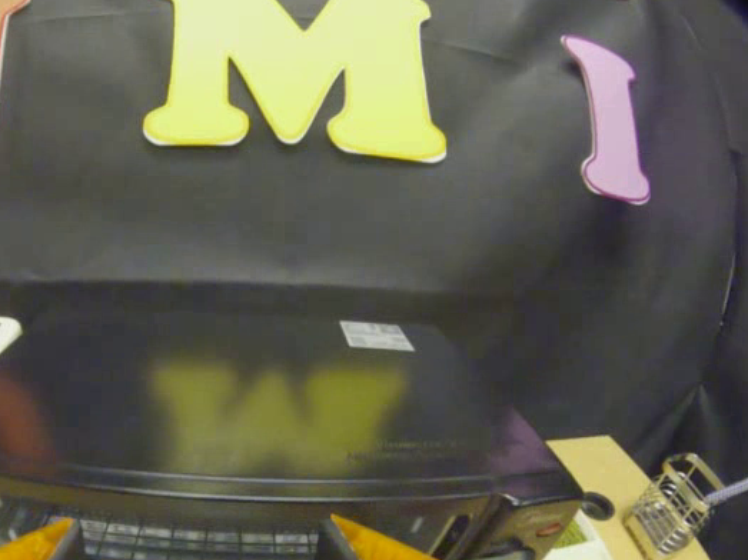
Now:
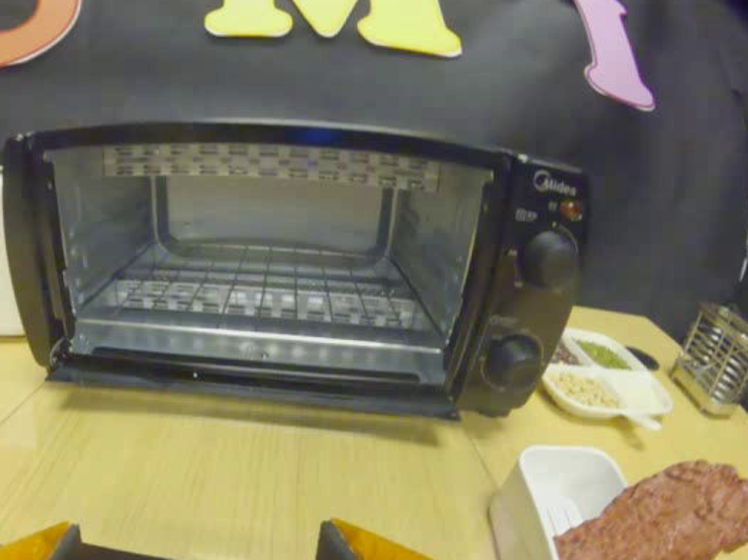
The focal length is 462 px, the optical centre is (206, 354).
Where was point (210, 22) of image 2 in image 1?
[150, 125]
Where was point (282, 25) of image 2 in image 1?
[236, 128]
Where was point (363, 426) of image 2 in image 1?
out of view
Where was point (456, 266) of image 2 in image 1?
hidden
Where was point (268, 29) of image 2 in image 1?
[219, 135]
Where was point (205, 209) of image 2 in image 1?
hidden
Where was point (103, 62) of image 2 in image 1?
[23, 179]
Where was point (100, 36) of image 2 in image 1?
[20, 141]
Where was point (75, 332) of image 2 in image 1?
out of view
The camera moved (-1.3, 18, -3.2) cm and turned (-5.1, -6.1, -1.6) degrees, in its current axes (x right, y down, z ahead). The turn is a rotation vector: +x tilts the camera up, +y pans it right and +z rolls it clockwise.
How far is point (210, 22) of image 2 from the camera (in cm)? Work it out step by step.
In image 1: (150, 125)
Lens distortion: too large to triangulate
Depth ≈ 45.2 cm
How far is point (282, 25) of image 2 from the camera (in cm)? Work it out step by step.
In image 1: (236, 128)
Lens distortion: too large to triangulate
Depth ≈ 44.4 cm
